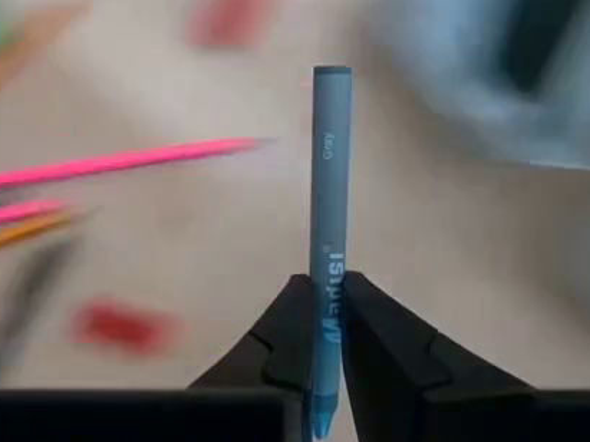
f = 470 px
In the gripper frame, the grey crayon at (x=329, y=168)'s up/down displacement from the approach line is 3.1 cm up.
